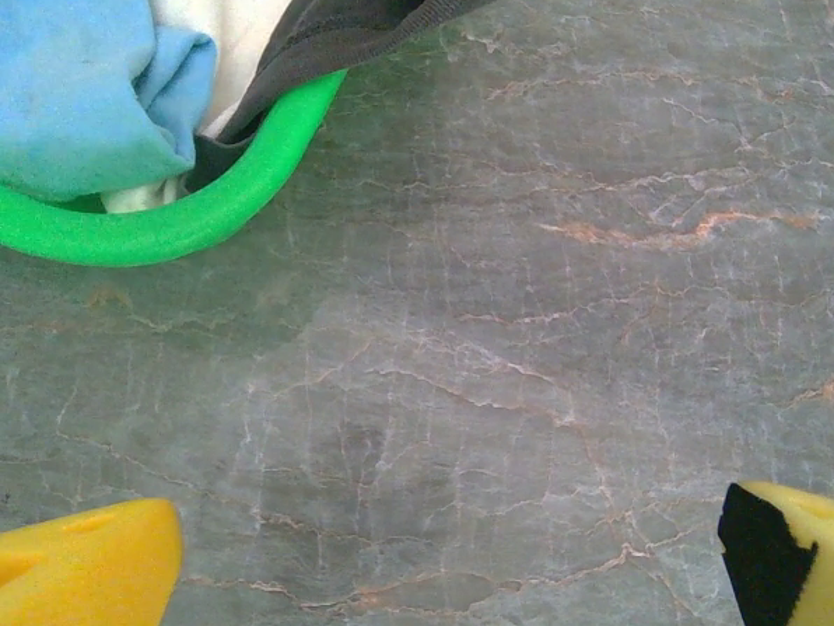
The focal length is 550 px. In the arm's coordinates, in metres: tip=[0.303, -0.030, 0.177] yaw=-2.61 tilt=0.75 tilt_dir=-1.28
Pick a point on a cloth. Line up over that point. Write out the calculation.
Cloth: pixel (104, 90)
Spot straight below the gripper: (376, 481)
Offset right in the image ≈ -0.098 m
Offset up in the image ≈ 0.126 m
Image right, in the arm's axes = (cos(yaw), sin(yaw)) = (cos(-2.61), sin(-2.61)) = (-0.862, -0.507)
Image up, in the arm's axes = (-sin(yaw), cos(yaw)) = (0.507, -0.862)
Move = offset right × image right + offset up × image up = -0.098 × (-0.862, -0.507) + 0.126 × (0.507, -0.862) = (0.148, -0.059) m
Target = tip + move = (0.303, -0.030) + (0.148, -0.059) = (0.451, -0.089) m
Length of the move = √(0.148² + (-0.059)²) = 0.159 m
Lined up to begin with (within 0.02 m)? 0.159 ≥ 0.02, so no
